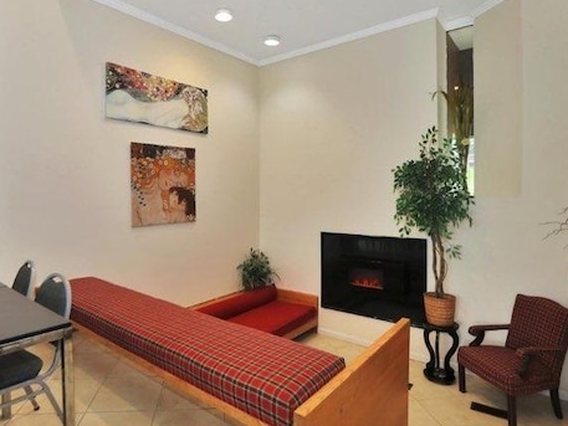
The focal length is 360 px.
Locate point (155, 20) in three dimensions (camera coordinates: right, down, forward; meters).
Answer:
(-1.25, -1.87, 3.28)

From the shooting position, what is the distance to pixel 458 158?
3.14 meters

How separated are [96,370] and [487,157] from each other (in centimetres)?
293

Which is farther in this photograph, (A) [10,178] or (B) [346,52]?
(B) [346,52]

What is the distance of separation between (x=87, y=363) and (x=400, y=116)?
11.4ft

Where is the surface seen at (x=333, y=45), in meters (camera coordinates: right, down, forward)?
(0.52, -1.81, 3.85)

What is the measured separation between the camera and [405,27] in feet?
11.2

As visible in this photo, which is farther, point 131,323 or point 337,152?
point 337,152

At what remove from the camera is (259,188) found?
4578mm

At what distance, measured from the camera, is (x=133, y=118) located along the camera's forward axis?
3158 millimetres

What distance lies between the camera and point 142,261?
131 inches

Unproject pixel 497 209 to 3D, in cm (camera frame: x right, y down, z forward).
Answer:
(133, -3, 242)

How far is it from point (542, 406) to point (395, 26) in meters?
3.27

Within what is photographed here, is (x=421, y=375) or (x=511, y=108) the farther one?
(x=421, y=375)

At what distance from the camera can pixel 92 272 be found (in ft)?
9.68

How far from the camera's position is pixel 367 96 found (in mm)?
3679

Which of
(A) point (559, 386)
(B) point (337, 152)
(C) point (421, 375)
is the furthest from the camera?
(B) point (337, 152)

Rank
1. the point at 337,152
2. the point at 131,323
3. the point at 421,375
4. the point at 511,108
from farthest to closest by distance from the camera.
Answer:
1. the point at 337,152
2. the point at 421,375
3. the point at 131,323
4. the point at 511,108

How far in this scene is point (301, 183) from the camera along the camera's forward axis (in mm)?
4201

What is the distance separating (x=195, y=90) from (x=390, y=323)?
3.08 m

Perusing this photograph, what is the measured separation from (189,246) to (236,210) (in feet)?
2.59

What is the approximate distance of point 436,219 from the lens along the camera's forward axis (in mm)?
3046

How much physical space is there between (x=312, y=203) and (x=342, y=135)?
2.65 feet
